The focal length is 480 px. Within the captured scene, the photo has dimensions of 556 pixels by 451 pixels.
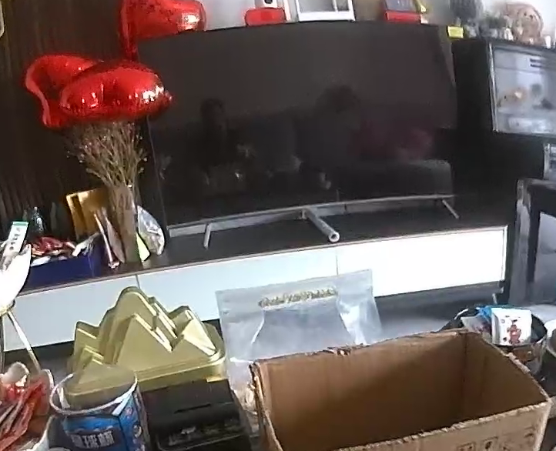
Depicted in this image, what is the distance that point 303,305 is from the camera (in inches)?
23.18

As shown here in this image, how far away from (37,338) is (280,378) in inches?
50.51

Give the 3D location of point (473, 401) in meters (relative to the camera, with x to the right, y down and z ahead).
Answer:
(0.214, 0.176, 0.453)

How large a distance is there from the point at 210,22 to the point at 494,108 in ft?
3.59

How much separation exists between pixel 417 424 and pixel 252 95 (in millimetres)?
1397

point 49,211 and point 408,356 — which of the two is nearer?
point 408,356

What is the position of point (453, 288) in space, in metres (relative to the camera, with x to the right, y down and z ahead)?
(0.636, 0.202, 1.623)

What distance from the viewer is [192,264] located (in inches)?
57.69

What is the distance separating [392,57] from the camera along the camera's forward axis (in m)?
1.70

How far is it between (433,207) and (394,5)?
2.729 feet

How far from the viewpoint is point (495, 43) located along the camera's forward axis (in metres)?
1.61

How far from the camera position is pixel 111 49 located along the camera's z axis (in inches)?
64.50

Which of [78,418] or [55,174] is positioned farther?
[55,174]

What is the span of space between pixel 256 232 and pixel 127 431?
1.32 metres

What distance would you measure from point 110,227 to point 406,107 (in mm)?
1176

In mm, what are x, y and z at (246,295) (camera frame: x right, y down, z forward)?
(-38, 87, 579)

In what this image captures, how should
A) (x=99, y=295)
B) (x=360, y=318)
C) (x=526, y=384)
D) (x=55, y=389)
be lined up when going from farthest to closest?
1. (x=99, y=295)
2. (x=360, y=318)
3. (x=55, y=389)
4. (x=526, y=384)

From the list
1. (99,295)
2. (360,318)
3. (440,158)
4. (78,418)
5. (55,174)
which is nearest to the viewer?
(78,418)

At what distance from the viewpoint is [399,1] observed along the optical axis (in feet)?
5.49

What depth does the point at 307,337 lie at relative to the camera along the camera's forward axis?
594 mm

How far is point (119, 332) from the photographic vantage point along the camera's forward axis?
534 millimetres

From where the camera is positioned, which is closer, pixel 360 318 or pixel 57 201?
pixel 360 318

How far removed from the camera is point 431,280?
1.60 meters
